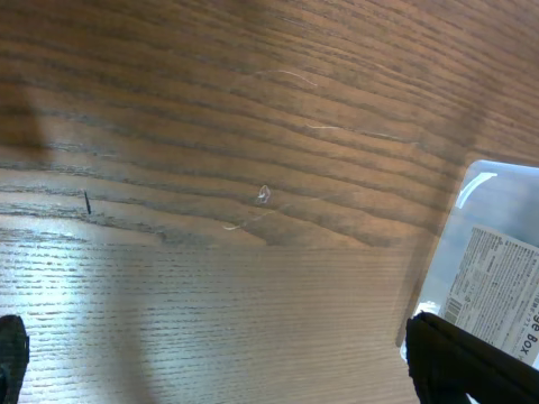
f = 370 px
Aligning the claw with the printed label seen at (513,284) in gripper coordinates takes 16 cm right and 6 cm down.
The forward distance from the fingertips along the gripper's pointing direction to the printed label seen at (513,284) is 10 cm.
